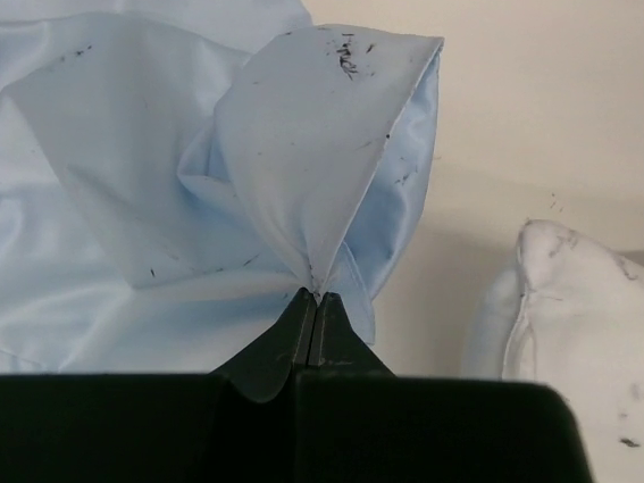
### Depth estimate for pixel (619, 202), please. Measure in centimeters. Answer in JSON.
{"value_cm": 54.7}

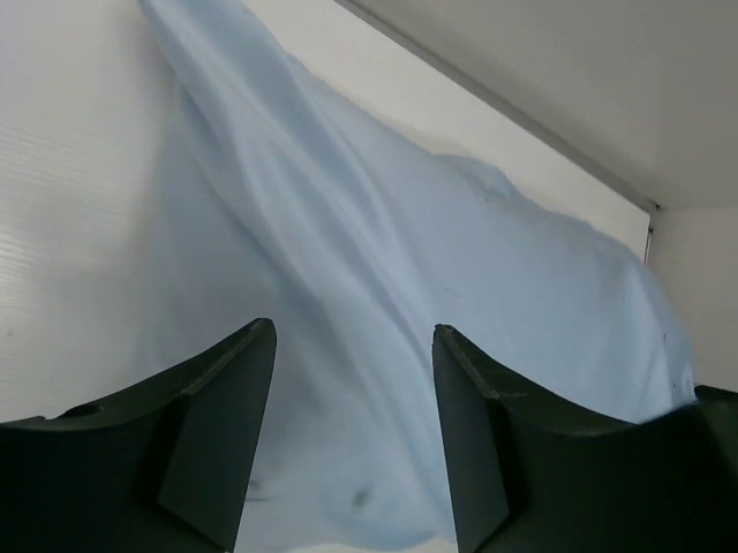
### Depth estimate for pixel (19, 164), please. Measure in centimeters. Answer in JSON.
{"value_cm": 29.8}

